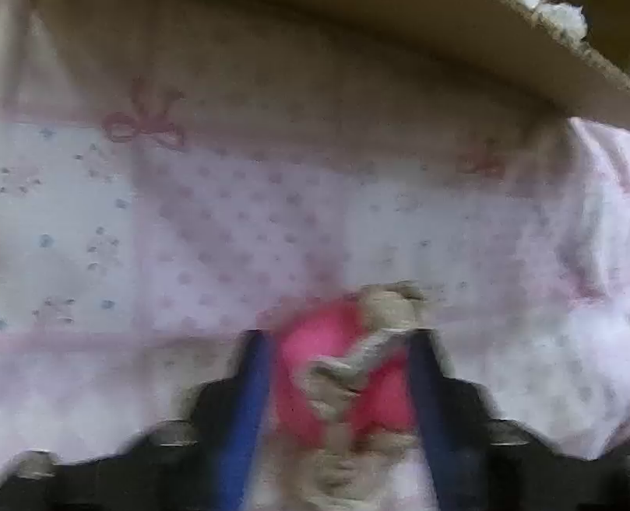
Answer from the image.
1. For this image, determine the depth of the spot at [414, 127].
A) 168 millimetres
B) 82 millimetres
A
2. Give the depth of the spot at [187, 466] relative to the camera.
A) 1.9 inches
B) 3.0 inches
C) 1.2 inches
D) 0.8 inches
B
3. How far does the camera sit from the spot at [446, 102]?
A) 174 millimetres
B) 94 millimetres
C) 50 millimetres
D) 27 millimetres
A
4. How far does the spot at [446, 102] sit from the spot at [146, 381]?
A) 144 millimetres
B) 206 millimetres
A
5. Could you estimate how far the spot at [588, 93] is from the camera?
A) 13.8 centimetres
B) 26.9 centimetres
A
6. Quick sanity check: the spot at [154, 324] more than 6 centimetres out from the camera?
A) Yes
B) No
A
